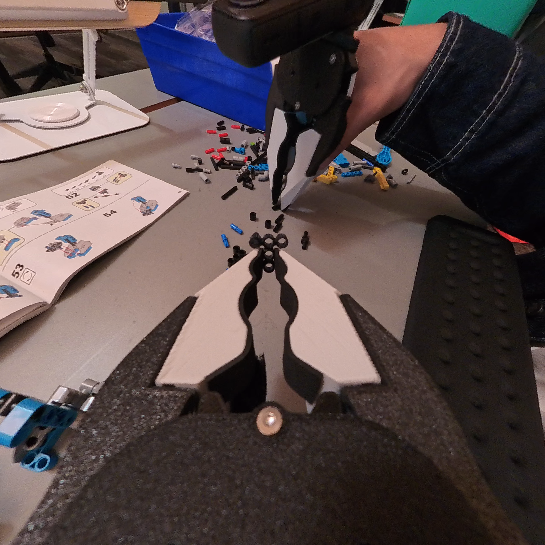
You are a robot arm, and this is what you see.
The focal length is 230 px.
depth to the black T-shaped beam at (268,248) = 13.8cm.
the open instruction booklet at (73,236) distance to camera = 22.0cm.
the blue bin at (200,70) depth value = 39.3cm.
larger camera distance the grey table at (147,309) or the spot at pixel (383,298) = The spot at pixel (383,298).
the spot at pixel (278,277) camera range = 12.7cm.
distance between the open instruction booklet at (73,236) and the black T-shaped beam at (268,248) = 20.7cm.
